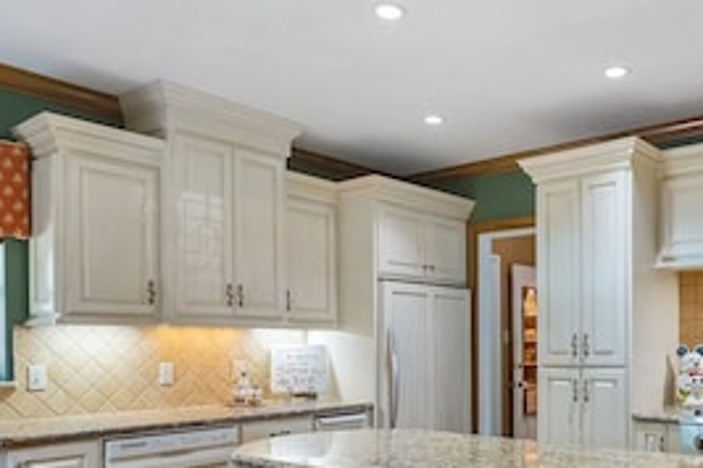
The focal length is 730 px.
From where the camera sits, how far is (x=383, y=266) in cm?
457

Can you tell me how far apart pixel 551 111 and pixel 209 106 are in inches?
69.8

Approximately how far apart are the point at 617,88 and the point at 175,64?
2069 millimetres

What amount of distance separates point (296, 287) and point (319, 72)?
136 cm

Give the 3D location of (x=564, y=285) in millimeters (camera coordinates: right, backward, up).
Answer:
(1164, -3826, -273)

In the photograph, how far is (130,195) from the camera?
12.7 ft

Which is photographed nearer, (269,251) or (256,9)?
(256,9)

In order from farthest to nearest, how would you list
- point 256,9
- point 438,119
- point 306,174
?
point 306,174 → point 438,119 → point 256,9

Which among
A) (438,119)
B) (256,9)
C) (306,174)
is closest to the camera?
(256,9)

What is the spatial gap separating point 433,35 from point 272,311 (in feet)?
6.15

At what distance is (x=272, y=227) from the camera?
434cm

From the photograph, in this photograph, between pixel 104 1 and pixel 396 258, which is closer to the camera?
pixel 104 1

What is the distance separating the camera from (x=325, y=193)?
15.5 feet

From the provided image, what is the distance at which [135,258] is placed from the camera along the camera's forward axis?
12.6 ft

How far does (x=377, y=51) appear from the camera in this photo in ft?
11.0

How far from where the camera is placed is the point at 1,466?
3131 millimetres

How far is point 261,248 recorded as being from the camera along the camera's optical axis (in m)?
4.30

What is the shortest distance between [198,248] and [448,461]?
2.35 metres

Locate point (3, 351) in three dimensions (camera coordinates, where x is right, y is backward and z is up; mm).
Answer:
(-1542, -3774, -576)

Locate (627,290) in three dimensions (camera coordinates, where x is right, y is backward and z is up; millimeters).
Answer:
(1411, -3521, -278)

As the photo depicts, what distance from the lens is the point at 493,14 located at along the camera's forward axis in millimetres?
2916

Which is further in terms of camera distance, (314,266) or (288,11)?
(314,266)

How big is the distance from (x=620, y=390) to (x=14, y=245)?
2982 millimetres
